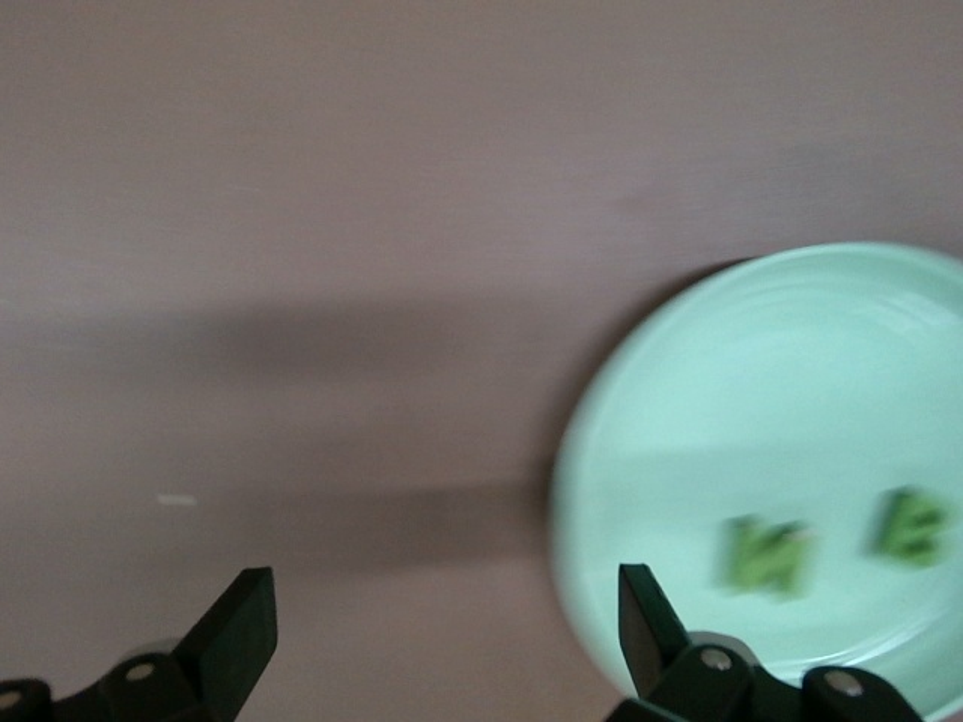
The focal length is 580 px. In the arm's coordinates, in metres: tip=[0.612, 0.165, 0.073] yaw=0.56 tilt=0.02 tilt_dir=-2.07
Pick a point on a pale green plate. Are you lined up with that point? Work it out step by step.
Pale green plate: at (790, 391)
Where the gripper would land: (460, 485)
Error right in the picture: about 0.131 m
Error up in the picture: about 0.038 m
Picture right, in the arm's axes = (cos(yaw), sin(yaw)) = (cos(0.56), sin(0.56)) = (0.847, 0.531)
Picture up, in the arm's axes = (-sin(yaw), cos(yaw)) = (-0.531, 0.847)
Move = error right * picture right + error up * picture up = 0.131 * (0.847, 0.531) + 0.038 * (-0.531, 0.847) = (0.091, 0.102) m
New position = tip + move = (0.612, 0.165) + (0.091, 0.102) = (0.703, 0.267) m
Length of the move = sqrt(0.091^2 + 0.102^2) = 0.137 m
Lined up (within 0.02 m)? 0.137 >= 0.02, so no
